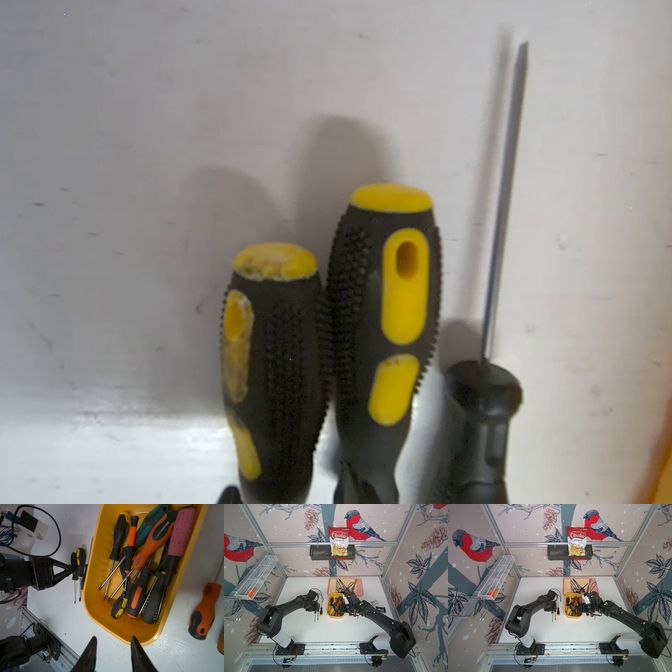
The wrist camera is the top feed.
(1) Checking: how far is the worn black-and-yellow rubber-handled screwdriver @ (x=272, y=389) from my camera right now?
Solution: 0.09 m
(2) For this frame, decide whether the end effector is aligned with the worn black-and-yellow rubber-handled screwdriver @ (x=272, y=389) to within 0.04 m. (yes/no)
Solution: Yes
